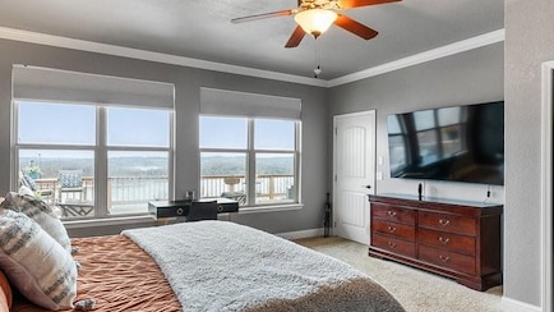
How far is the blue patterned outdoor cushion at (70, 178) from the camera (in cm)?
437.9
